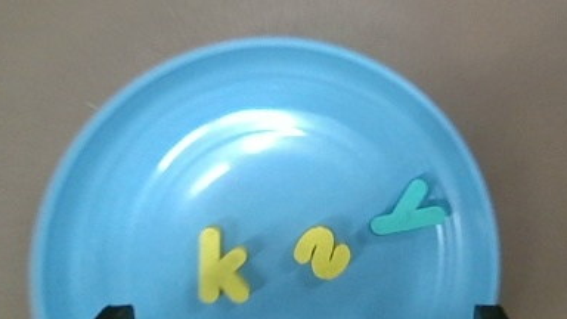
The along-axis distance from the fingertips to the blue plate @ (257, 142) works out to 11 cm.
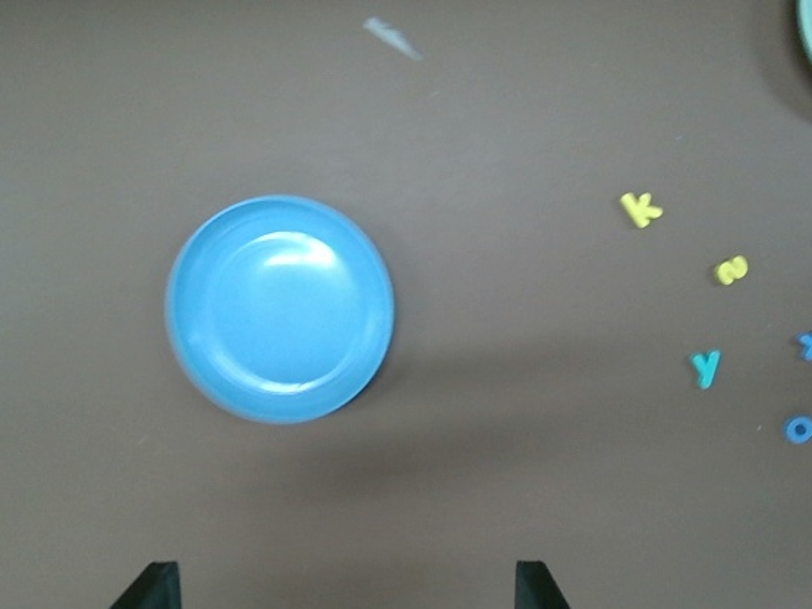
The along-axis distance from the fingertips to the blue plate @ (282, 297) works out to 36 cm.
